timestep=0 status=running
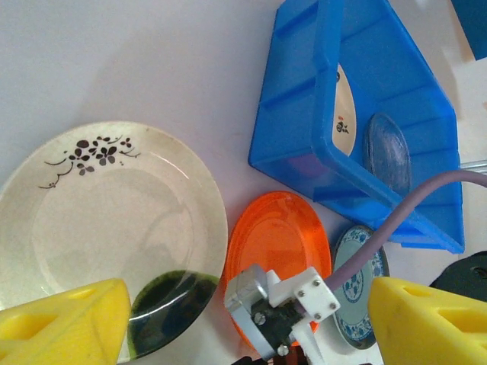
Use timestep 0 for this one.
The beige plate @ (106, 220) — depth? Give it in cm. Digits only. 19.5
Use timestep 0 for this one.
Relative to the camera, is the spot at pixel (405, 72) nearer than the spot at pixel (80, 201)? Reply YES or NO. NO
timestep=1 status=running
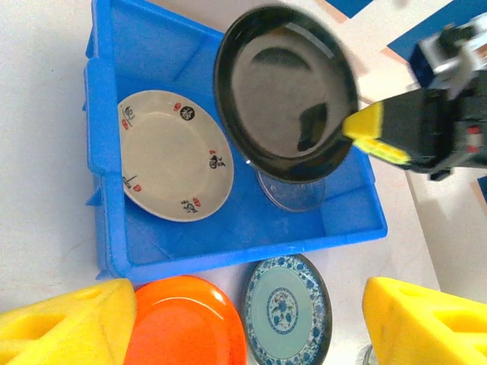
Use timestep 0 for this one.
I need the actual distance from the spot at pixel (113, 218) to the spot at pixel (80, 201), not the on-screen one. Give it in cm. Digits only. 2.3
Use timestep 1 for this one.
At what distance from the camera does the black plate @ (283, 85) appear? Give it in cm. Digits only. 26.2
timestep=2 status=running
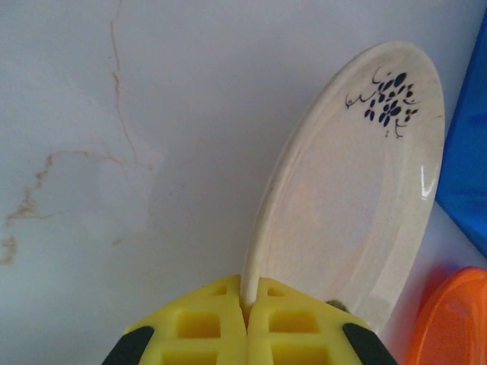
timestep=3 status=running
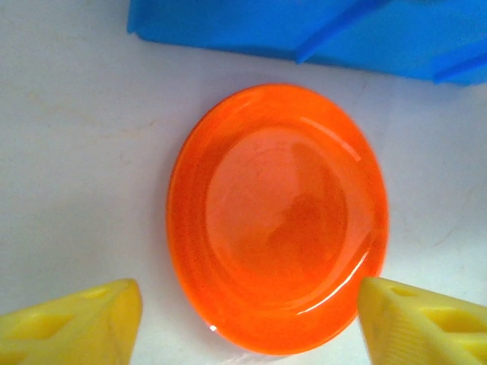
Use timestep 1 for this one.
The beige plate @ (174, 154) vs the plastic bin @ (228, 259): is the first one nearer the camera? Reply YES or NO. NO
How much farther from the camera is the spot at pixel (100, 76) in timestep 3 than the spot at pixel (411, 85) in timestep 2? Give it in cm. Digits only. 2.0
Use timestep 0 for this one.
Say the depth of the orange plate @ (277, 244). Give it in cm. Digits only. 29.5
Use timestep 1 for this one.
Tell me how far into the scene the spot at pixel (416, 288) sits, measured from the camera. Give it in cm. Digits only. 8.1
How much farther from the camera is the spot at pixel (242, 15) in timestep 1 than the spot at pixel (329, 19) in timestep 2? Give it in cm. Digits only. 7.1
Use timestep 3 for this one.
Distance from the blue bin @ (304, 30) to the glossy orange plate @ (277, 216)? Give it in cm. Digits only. 10.3
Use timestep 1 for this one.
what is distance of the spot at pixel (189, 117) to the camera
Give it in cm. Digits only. 36.0
